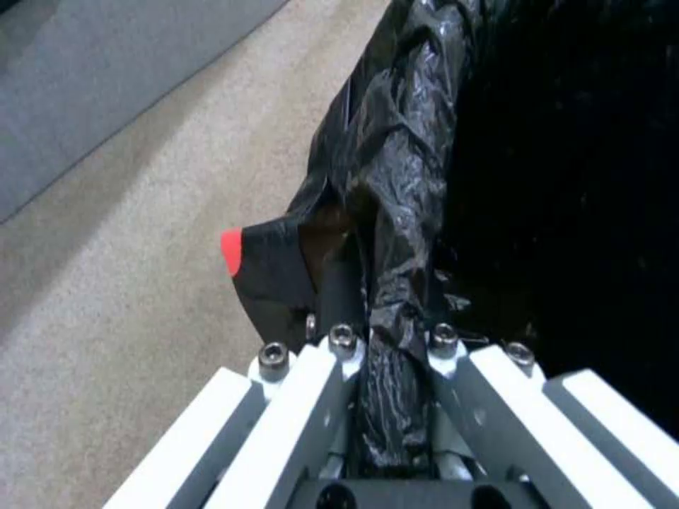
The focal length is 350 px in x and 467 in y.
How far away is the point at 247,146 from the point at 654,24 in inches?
19.19

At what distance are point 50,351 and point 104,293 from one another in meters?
0.069

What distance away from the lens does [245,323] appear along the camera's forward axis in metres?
0.426

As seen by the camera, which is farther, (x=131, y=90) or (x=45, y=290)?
(x=131, y=90)

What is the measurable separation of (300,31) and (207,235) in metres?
0.394

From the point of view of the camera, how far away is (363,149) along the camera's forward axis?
0.376 ft

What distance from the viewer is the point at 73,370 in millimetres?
381

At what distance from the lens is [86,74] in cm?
44.9

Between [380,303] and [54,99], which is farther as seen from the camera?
[54,99]

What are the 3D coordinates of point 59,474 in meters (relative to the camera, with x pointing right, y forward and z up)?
(-0.282, 0.341, -0.166)

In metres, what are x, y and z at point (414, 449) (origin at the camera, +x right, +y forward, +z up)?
(0.018, 0.084, -0.036)

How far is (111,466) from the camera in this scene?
1.142 ft

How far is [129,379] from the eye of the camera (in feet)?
1.257

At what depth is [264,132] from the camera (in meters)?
0.564

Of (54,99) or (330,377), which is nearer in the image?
(330,377)

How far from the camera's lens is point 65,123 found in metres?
0.453

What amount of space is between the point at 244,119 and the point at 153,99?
0.474 ft

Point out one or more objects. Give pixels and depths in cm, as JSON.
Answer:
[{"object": "crinkly black bag", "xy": [404, 176], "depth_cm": 10.7}]
